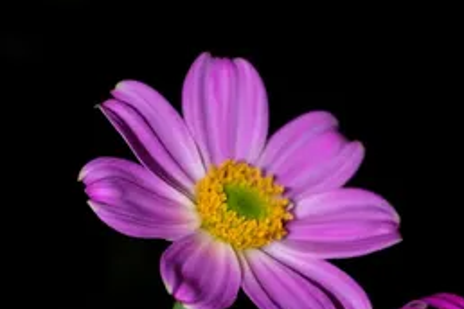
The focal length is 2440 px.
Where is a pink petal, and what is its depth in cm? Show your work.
Position in the image: (340, 238)
Opposite edges: (286, 239), (400, 236)
Apparent size = √((400 - 286)² + (239 - 236)²) = 114 px
True size ≈ 2.2 cm
Distance = focal length · true size / apparent size = 2440 · 2.2 / 114 = 47.1 cm
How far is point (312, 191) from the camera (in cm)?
48.8
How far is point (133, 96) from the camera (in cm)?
46.6
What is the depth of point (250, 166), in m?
0.482
